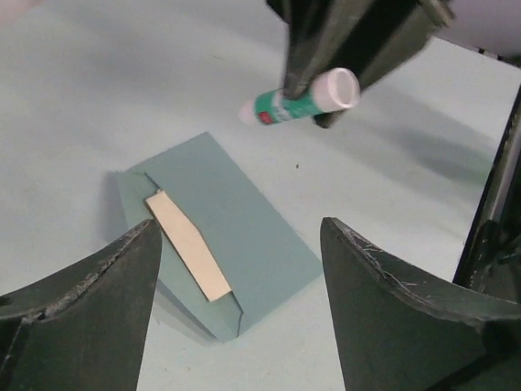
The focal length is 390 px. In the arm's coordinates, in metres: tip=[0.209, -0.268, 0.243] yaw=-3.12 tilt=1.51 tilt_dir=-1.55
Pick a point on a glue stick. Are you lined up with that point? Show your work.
Glue stick: pixel (333, 94)
Going straight down, the gripper lands at: (235, 364)
Error right in the image ≈ 0.046 m
Error up in the image ≈ 0.074 m
Image right, in the arm's axes = (cos(yaw), sin(yaw)) = (cos(-3.12), sin(-3.12)) = (-1.000, -0.022)
Image up, in the arm's axes = (-sin(yaw), cos(yaw)) = (0.022, -1.000)
Move = error right × image right + error up × image up = 0.046 × (-1.000, -0.022) + 0.074 × (0.022, -1.000) = (-0.044, -0.075) m
Goal = tip + move = (0.209, -0.268) + (-0.044, -0.075) = (0.165, -0.343) m
Length of the move = √((-0.044)² + (-0.075)²) = 0.087 m
Lined up (within 0.02 m)? 0.087 ≥ 0.02, so no
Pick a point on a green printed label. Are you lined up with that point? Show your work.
Green printed label: pixel (276, 110)
Going straight down, the gripper lands at: (235, 364)
Error right in the image ≈ 0.021 m
Error up in the image ≈ 0.087 m
Image right, in the arm's axes = (cos(yaw), sin(yaw)) = (cos(-3.12), sin(-3.12)) = (-1.000, -0.022)
Image up, in the arm's axes = (-sin(yaw), cos(yaw)) = (0.022, -1.000)
Move = error right × image right + error up × image up = 0.021 × (-1.000, -0.022) + 0.087 × (0.022, -1.000) = (-0.019, -0.087) m
Goal = tip + move = (0.209, -0.268) + (-0.019, -0.087) = (0.190, -0.355) m
Length of the move = √((-0.019)² + (-0.087)²) = 0.089 m
Lined up (within 0.02 m)? 0.089 ≥ 0.02, so no
